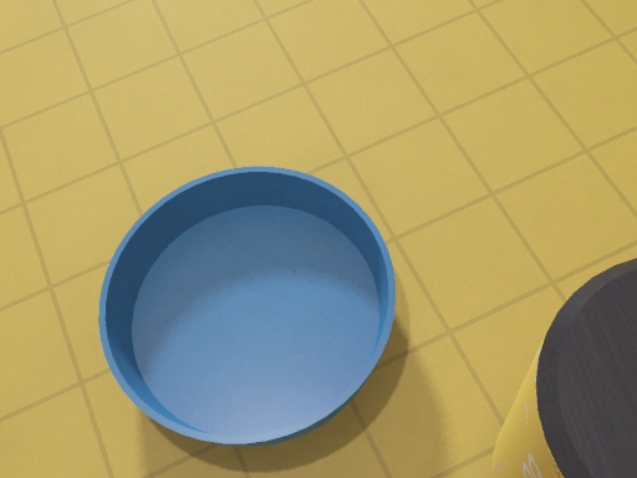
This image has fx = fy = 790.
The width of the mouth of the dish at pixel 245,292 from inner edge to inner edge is 10 cm.
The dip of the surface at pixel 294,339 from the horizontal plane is 0 deg.
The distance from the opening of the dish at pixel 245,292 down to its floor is 2 cm.
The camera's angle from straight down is 28 deg.
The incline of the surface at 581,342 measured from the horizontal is 0 deg.
